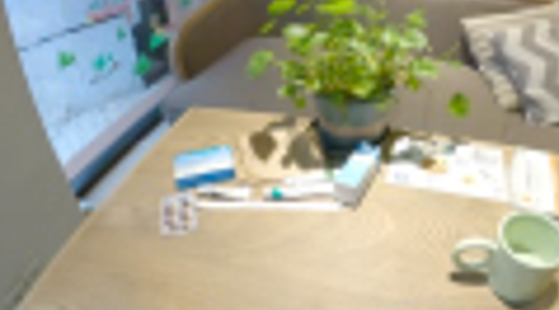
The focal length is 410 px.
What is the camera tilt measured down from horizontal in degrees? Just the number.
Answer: 36
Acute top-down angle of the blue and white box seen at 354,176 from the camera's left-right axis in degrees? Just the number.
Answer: 60
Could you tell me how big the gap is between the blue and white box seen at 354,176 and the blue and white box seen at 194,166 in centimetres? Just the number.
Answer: 17.9
